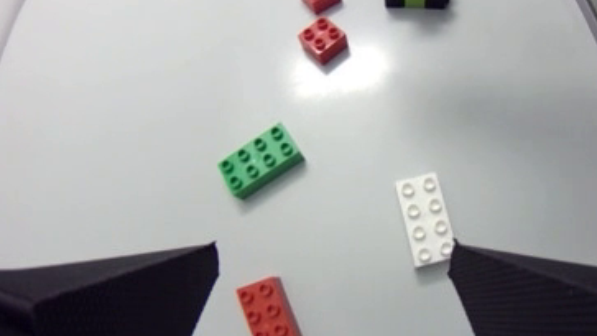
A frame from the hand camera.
Can you estimate how wide the small green square plastic brick seen at (270, 154) actually is?
1: 1.8 cm
2: 3.6 cm
2: 3.6 cm

From the image, estimate how long the small green square plastic brick seen at (270, 154) really is.
1: 14.7 cm
2: 6.2 cm
3: 9.6 cm
2: 6.2 cm

Guess how far the small green square plastic brick seen at (270, 154) is from the lens.
1: 13.3 cm
2: 61.1 cm
3: 28.5 cm
4: 6.2 cm
3: 28.5 cm

